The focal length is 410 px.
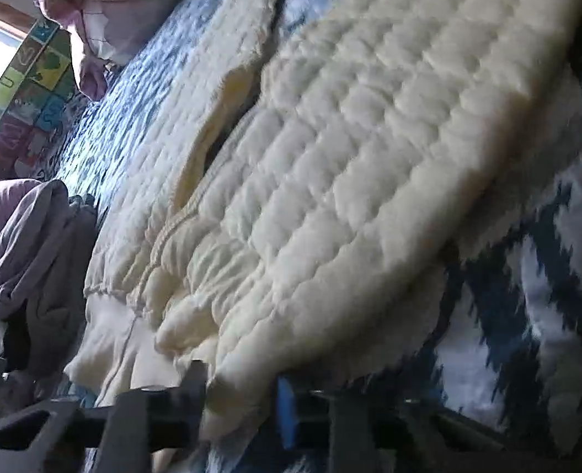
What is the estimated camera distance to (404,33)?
168 mm

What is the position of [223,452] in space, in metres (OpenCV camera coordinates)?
(-0.026, 0.087, 0.147)

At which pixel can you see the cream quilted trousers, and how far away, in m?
(345,153), 0.159 m

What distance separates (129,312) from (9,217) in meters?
1.073

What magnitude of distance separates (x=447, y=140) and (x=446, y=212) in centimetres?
2.6

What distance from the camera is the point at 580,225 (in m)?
0.094

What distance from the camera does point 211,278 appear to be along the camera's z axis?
17.8cm

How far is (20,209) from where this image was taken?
0.432 m

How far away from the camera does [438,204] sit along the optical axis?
0.120 metres

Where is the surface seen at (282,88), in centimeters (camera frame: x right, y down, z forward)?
(-0.3, -8.1, 21.5)

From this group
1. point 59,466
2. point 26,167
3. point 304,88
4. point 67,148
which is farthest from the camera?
point 26,167

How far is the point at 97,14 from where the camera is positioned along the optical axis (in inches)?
34.09

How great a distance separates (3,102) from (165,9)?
3.206 feet

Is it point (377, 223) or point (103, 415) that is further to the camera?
point (377, 223)

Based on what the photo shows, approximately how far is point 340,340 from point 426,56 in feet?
0.386

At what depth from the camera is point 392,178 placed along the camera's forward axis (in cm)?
13.6

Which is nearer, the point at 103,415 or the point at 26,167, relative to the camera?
the point at 103,415

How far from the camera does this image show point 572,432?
75mm
